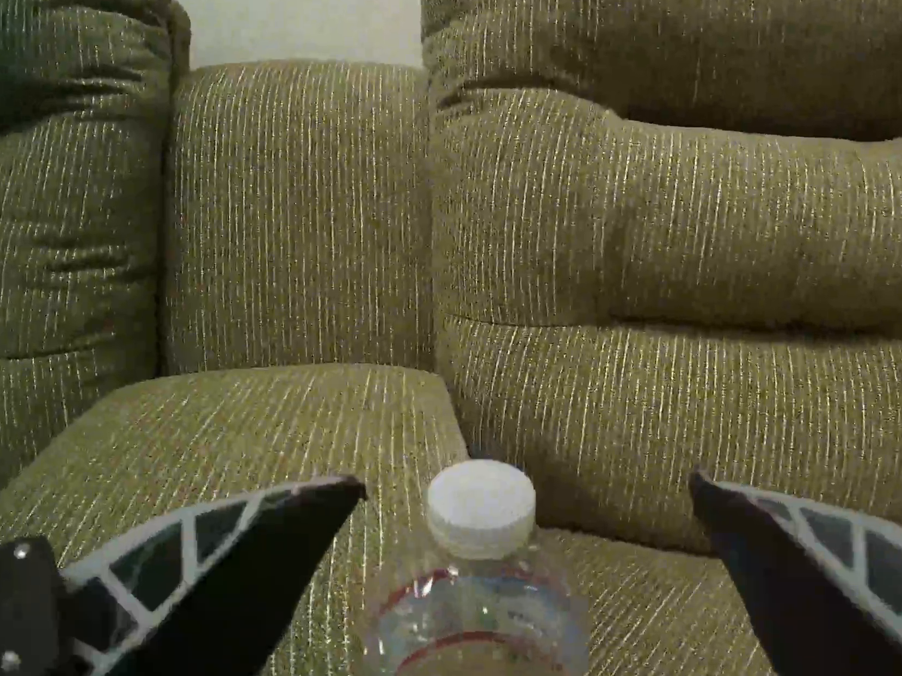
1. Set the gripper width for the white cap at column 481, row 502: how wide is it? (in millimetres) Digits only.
26
